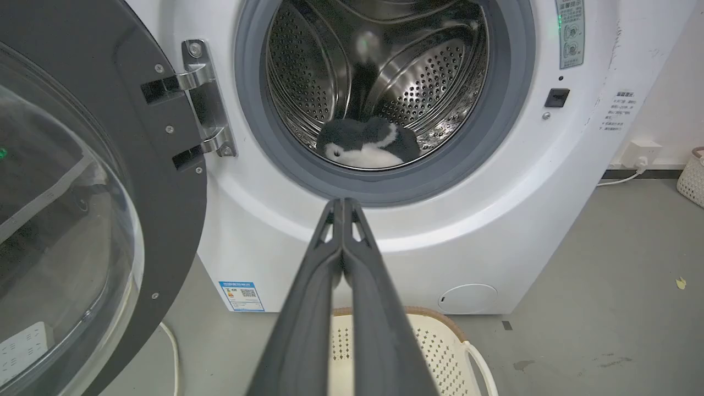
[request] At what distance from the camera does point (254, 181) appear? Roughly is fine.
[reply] 0.40 meters.
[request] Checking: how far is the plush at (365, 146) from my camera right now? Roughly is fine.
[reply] 0.45 meters.
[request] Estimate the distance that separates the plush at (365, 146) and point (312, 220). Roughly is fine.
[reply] 0.15 meters.
